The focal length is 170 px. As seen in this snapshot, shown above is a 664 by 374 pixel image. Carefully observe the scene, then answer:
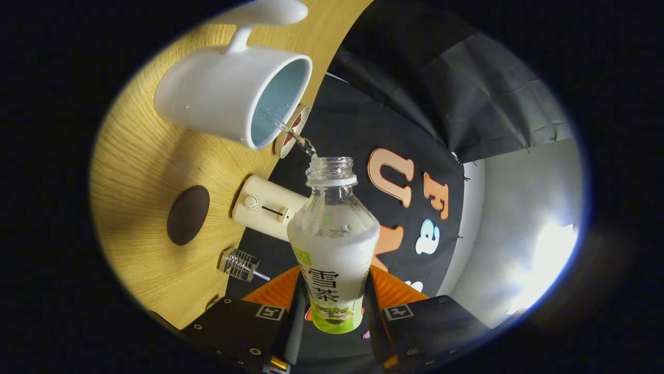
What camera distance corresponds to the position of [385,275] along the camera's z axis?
0.371 feet

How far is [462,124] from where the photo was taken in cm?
90.0

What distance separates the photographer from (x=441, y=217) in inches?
36.33

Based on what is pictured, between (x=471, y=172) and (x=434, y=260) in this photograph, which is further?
(x=471, y=172)

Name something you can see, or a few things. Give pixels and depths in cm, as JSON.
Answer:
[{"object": "cup", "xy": [233, 98], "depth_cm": 4.4}, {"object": "bottle", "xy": [333, 243], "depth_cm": 8.2}]

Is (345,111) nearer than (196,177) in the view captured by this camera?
No

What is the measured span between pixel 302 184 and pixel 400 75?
2.894ft

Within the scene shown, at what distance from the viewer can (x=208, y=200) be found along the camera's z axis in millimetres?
165

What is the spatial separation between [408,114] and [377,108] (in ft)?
0.901

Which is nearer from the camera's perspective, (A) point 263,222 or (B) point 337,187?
(B) point 337,187

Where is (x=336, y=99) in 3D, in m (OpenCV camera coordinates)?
(0.001, -0.548, 0.745)

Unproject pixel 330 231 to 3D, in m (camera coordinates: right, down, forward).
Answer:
(-0.003, 0.022, 0.085)

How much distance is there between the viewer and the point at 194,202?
0.428ft

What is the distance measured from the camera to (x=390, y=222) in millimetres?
723

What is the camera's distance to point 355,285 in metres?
0.101

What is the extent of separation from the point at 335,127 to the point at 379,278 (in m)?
0.736

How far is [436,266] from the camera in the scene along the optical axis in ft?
2.770

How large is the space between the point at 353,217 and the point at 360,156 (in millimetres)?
684
